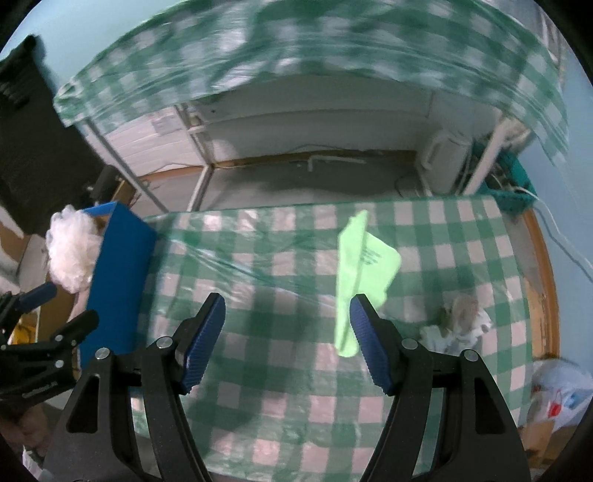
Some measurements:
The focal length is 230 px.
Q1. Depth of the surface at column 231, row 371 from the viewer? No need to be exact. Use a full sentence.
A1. Seen from the camera, the surface at column 231, row 371 lies at a depth of 10 inches.

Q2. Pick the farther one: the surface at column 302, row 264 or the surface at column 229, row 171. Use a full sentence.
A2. Out of the surface at column 302, row 264 and the surface at column 229, row 171, the one further from the camera is the surface at column 229, row 171.

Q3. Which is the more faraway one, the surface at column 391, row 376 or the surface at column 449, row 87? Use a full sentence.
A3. Between the surface at column 391, row 376 and the surface at column 449, row 87, the one lying at greater depth is the surface at column 449, row 87.

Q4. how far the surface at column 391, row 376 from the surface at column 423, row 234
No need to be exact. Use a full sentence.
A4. The surface at column 391, row 376 and the surface at column 423, row 234 sit about 11 inches from each other.

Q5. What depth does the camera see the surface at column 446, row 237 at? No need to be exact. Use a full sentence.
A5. From where the picture was taken, the surface at column 446, row 237 is about 11 inches away.

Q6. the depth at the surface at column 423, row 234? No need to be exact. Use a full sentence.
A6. The scene depth at the surface at column 423, row 234 is 12 inches.

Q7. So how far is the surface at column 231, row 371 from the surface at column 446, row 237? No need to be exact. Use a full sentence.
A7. The distance of the surface at column 231, row 371 from the surface at column 446, row 237 is about 14 inches.

